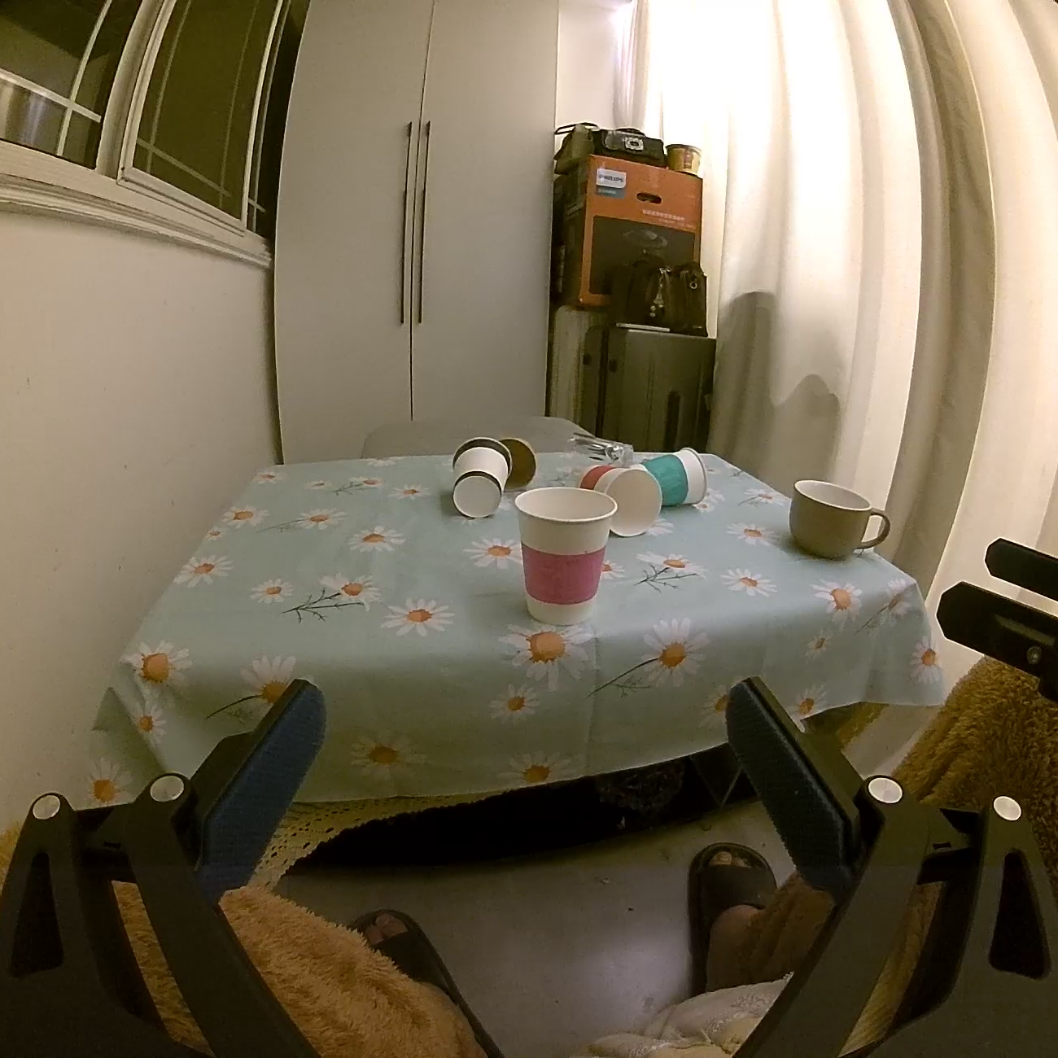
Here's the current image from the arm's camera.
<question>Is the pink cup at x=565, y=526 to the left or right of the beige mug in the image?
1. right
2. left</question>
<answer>2. left</answer>
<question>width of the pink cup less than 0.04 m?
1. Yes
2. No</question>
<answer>2. No</answer>
